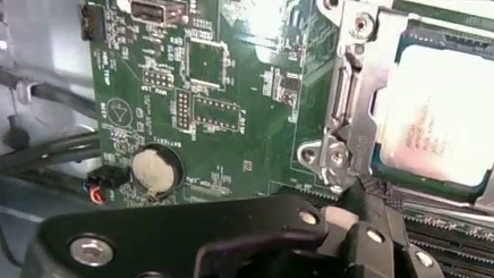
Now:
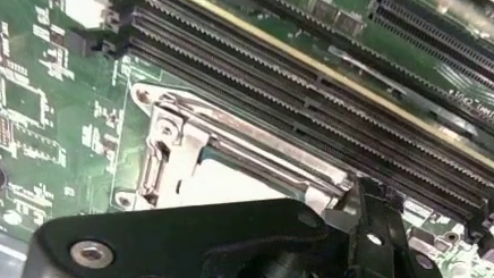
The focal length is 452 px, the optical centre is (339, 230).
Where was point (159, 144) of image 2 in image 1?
[348, 53]
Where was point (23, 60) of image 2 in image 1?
[208, 12]
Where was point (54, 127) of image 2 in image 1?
[235, 84]
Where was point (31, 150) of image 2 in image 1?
[210, 124]
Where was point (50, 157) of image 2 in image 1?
[229, 125]
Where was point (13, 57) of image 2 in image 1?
[198, 12]
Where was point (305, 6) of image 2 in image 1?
out of view
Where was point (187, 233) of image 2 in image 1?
on the gripper
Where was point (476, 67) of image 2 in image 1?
out of view
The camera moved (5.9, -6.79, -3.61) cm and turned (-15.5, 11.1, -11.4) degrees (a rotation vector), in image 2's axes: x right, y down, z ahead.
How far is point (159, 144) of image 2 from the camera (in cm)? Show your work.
Same point in image 1: (348, 53)
Lens distortion: small
With the camera's turn undone = (348, 53) rotated by (15.5, -11.1, 11.4) degrees = (309, -114)
Shift in y = -114 − 144 = -258 px
Pixels from centre = -114 − 230 = -344 px
Depth = (focal length × move down − pixels from centre × move ahead) / shift = (452 × (-6.79) − (-344) × (-3.61)) / (-258) = (-3069.08 − 1241.84) / (-258) = -4310.92 / (-258) = 16.7 cm
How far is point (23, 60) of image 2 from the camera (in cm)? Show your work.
Same point in image 1: (208, 12)
Lens distortion: too large to triangulate
Depth by eye ≈ 16.0 cm
